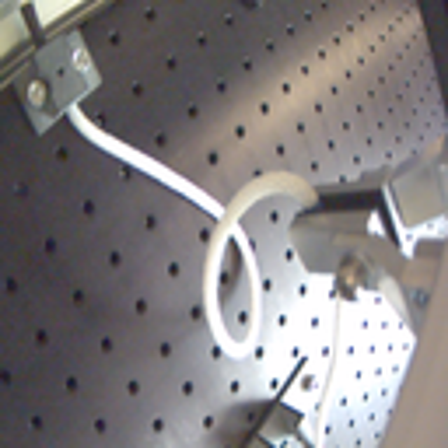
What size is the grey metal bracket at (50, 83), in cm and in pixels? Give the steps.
Actual size: about 3.6 cm
Edges: (24, 106), (85, 53)
Size in pixels = sqrt((85 - 24)^2 + (106 - 53)^2) = 81 px
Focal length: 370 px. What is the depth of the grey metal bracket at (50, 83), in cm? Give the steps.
Distance = focal length * actual size / size in pixels = 370 * 3.6 / 81 = 16.4 cm
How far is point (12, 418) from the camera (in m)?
0.151
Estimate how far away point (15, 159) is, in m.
0.152
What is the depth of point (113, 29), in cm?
17.8
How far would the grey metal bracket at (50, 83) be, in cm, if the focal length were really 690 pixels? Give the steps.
Distance = focal length * actual size / size in pixels = 690 * 3.6 / 81 = 30.7 cm
